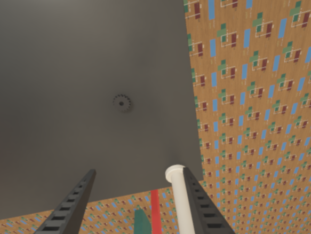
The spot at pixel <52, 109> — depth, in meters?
The camera is 0.422 m from the spot at pixel <52, 109>.
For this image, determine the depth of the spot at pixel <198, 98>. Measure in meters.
1.409 m, roughly.
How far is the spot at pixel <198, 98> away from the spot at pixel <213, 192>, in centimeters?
About 155.8 cm.
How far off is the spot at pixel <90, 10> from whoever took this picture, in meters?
I'd say 0.315 m.
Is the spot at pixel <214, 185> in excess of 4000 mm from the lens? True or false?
false
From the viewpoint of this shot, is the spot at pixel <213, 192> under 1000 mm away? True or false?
false
